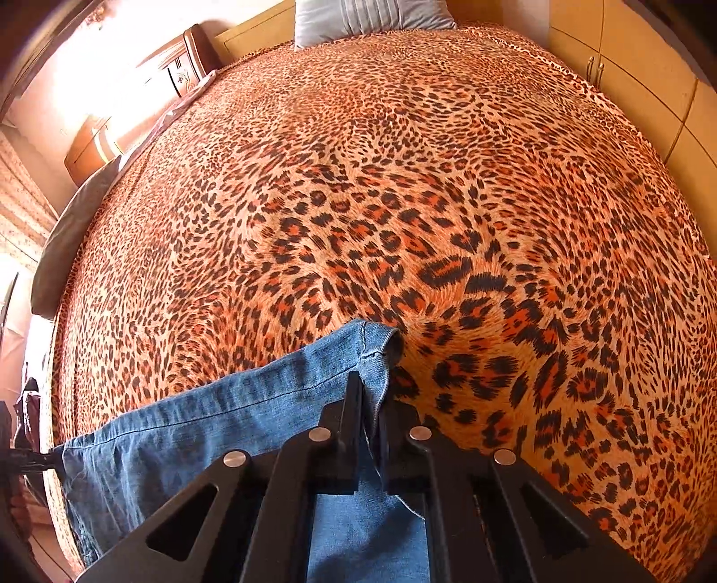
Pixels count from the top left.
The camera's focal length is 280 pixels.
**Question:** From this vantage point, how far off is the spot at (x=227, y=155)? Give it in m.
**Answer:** 0.295

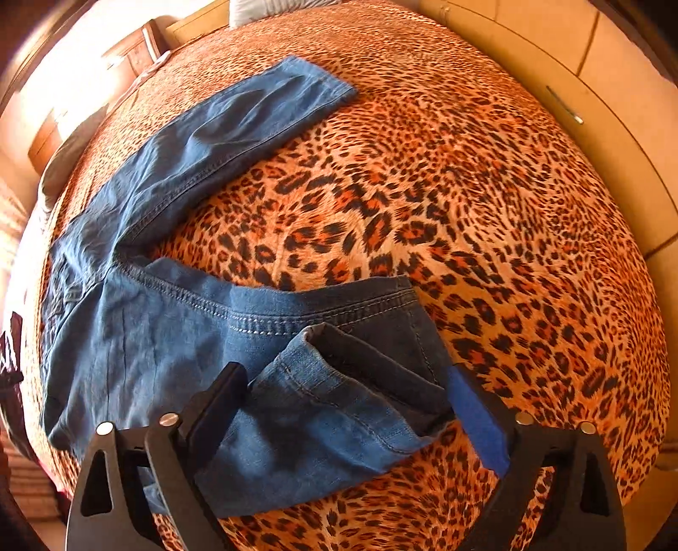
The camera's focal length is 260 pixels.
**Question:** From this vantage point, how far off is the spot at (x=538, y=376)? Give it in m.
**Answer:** 0.143

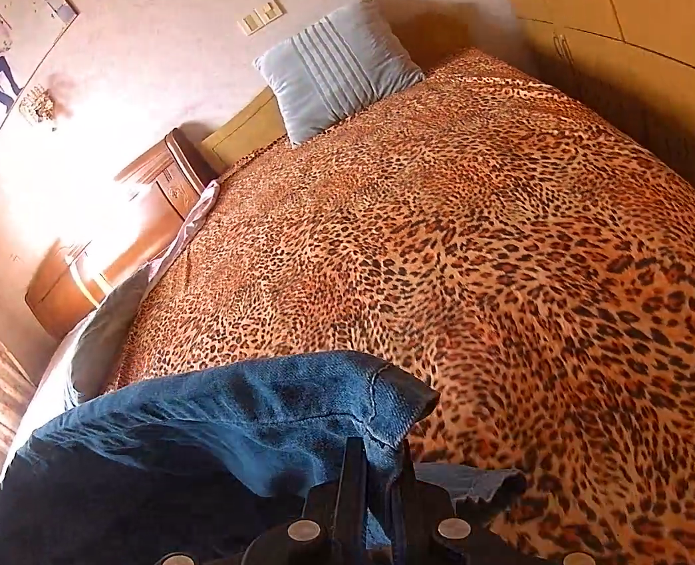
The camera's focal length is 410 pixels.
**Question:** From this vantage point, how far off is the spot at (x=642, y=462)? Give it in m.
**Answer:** 0.203

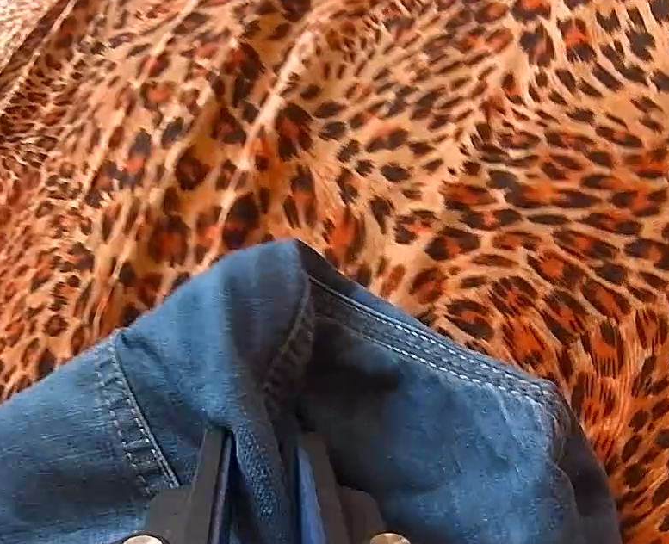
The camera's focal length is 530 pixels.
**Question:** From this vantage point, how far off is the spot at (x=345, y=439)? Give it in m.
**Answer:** 0.124

